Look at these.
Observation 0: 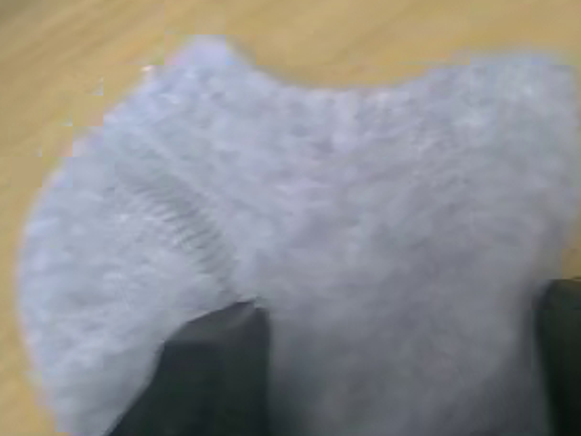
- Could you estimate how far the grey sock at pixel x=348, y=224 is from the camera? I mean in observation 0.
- around 9.9cm
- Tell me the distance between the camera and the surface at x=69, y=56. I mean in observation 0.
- around 17.1cm
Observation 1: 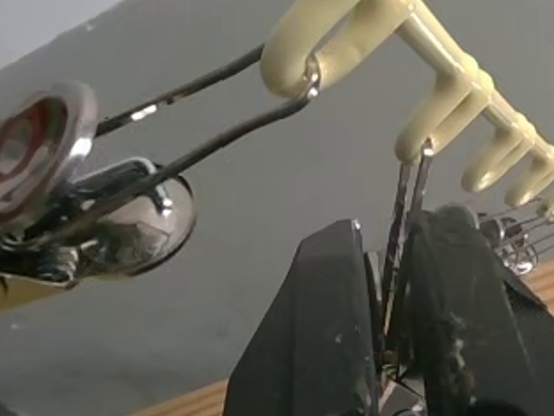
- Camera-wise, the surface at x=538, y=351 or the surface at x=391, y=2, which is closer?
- the surface at x=538, y=351
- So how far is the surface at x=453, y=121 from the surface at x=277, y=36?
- around 4.6cm
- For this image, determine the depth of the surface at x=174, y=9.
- around 69.5cm
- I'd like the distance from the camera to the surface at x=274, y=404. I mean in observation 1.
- around 6.8cm
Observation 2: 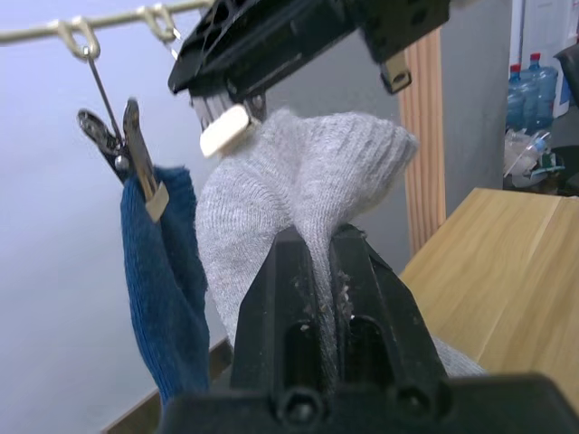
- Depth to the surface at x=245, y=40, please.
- around 12.1cm
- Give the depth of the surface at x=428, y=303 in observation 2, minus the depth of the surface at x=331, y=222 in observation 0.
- 21.3cm
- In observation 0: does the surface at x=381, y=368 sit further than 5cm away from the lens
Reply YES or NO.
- YES
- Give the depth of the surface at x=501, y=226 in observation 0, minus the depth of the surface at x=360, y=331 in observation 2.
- 3.1cm
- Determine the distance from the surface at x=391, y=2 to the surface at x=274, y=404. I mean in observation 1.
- around 6.9cm
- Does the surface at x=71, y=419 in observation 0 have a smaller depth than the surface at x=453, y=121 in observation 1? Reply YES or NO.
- YES
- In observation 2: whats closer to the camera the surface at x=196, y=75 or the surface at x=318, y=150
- the surface at x=318, y=150
